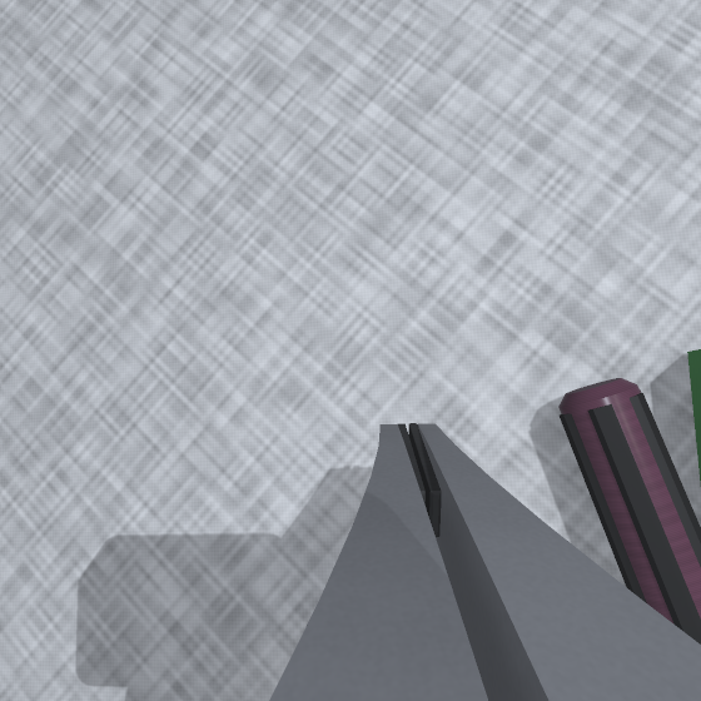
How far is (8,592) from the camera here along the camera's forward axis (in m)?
0.157

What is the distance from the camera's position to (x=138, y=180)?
17.0 centimetres

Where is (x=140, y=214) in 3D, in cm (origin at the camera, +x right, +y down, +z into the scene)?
(-7.9, -5.1, 16.8)

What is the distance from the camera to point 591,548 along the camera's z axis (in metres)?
0.133

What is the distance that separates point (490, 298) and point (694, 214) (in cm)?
6.8

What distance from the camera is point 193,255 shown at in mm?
163

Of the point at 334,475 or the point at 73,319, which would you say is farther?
the point at 73,319

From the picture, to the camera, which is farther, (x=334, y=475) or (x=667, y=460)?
(x=334, y=475)

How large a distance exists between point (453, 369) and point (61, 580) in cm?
15.2

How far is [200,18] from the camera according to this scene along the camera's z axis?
17.5 cm

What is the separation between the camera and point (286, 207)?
0.160 meters

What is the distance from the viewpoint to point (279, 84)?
16.6 centimetres

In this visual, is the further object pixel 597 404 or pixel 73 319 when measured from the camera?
pixel 73 319

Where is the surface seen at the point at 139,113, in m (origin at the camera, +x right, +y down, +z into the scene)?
(-0.082, -0.092, 0.173)

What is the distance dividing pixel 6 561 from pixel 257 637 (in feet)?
0.311

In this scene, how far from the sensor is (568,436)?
126 millimetres
